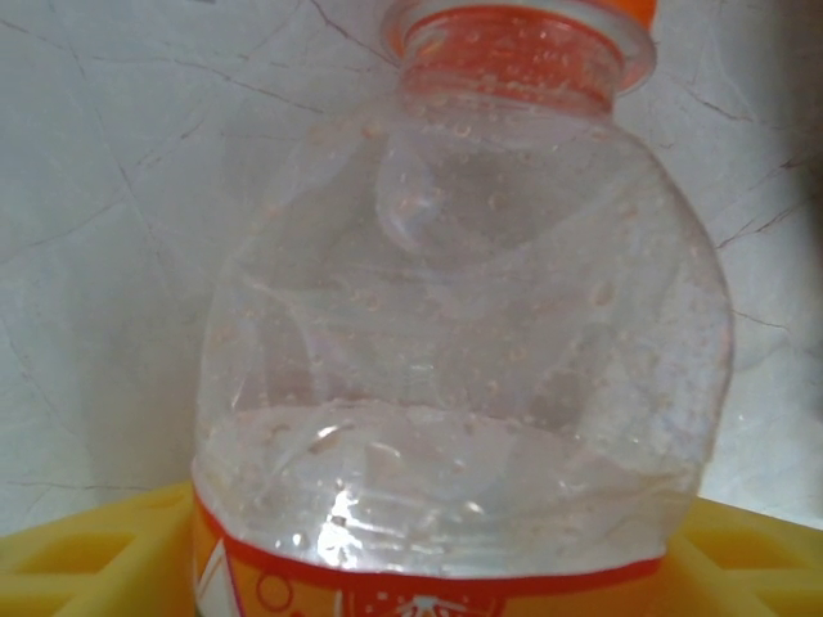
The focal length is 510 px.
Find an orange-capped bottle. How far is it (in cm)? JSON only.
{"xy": [467, 352], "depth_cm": 7.1}
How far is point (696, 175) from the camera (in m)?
0.09
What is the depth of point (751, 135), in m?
0.09
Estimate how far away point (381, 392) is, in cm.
6.9
